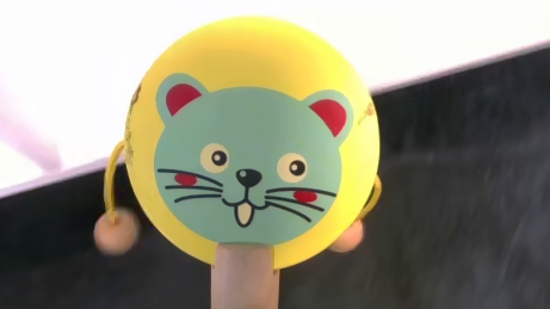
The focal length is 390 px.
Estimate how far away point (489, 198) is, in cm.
27.7
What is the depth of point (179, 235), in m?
0.076
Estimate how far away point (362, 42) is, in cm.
21.7
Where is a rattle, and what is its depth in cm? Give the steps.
Location: (249, 149)
Opposite edges: (122, 141), (318, 252)
Size in pixels = sqrt((318 - 122)^2 + (252 - 141)^2) = 225 px
True size ≈ 4.3 cm
Depth = focal length * true size / size in pixels = 390 * 4.3 / 225 = 7.5 cm
